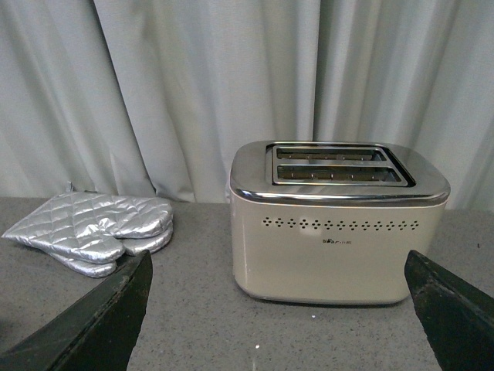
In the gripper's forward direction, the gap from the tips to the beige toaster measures 193 mm.
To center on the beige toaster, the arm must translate right.
